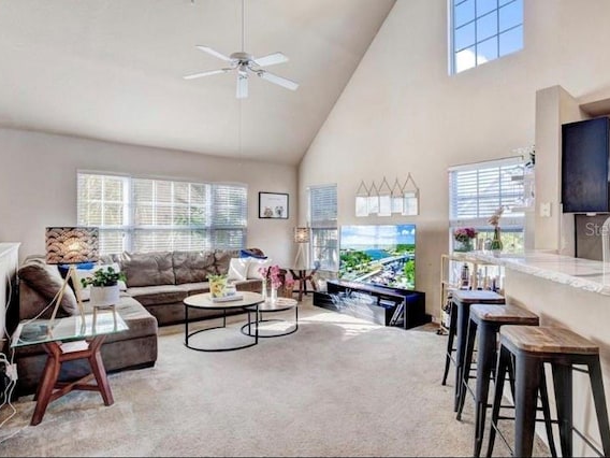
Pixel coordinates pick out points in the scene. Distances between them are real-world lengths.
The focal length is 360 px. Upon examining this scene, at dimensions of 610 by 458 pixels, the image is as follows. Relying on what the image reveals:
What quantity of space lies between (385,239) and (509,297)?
2644 millimetres

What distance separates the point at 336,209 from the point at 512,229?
2974 mm

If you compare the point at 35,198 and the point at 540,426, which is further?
the point at 35,198

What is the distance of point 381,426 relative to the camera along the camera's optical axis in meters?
2.25

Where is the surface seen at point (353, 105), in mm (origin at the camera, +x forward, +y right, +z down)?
(5905, 807, -2015)

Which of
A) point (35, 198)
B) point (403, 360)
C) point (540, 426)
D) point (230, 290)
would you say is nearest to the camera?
point (540, 426)

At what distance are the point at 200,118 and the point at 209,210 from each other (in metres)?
1.59

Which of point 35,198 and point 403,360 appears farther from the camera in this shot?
point 35,198

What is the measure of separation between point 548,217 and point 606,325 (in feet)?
5.33

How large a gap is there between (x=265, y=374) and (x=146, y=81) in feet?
12.7

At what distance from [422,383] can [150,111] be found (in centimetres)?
478

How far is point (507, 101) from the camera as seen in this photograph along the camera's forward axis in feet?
12.9

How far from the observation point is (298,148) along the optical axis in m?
6.89

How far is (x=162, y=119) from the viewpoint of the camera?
17.5 feet

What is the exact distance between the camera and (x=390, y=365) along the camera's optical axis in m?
3.24

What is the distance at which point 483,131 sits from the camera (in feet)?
13.7

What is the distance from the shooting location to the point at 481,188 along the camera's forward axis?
13.9 feet

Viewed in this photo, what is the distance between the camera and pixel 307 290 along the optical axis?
6628mm

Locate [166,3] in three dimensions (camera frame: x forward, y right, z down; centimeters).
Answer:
(387, -144, -236)

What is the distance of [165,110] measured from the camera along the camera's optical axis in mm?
5194

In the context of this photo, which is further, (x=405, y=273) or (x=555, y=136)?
(x=405, y=273)

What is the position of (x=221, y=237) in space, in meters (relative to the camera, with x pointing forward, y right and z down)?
(6.52, -1.47, 0.14)

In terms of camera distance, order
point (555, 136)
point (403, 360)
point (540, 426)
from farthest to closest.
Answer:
point (403, 360)
point (555, 136)
point (540, 426)
